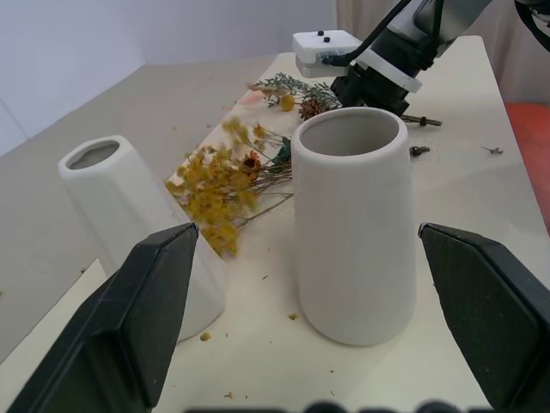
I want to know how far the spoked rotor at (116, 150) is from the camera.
I don't see any spoked rotor in this image.
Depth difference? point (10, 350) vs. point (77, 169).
Approximately 82 millimeters.
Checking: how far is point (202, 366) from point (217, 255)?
Straight line: 97 millimeters.
